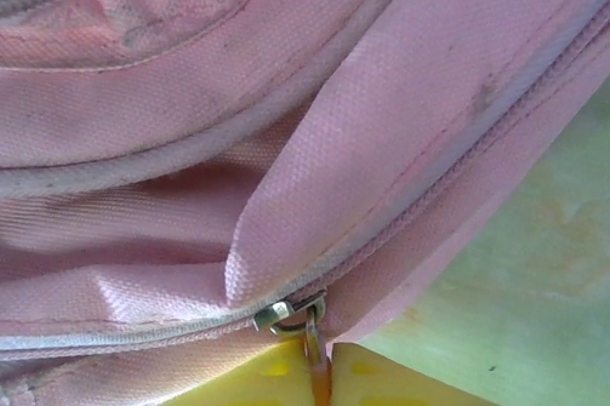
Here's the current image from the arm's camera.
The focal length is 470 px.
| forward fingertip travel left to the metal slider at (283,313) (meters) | 0.006 |
